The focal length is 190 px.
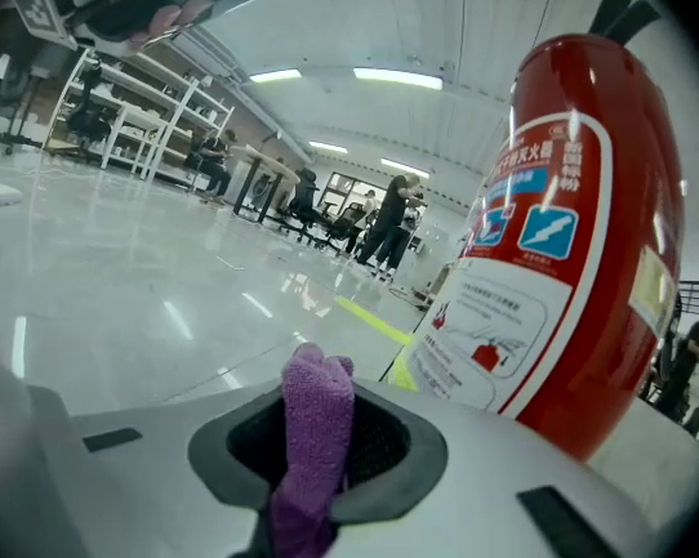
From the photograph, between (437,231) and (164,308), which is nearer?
(164,308)

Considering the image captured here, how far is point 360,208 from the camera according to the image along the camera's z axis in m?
3.658

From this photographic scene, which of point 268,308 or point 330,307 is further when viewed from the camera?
point 330,307

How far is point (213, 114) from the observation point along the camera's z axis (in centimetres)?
259.4

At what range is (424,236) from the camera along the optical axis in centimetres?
517.3

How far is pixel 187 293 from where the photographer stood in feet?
0.921

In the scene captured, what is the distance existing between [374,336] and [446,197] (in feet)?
18.929

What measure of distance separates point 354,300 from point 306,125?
5683mm

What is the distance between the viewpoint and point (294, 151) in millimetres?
5168

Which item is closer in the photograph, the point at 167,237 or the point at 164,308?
the point at 164,308

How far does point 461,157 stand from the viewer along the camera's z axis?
131.19 inches

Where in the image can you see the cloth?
(310, 458)

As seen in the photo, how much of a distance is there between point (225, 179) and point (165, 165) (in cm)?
178.8

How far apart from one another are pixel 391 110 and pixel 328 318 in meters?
4.054

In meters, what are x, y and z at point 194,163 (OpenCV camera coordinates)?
(-2.459, -1.917, 2.286)

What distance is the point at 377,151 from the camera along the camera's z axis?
4161 millimetres

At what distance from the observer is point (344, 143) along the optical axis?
14.124 ft

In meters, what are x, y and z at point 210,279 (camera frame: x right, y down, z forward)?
(-0.313, 0.000, 0.376)
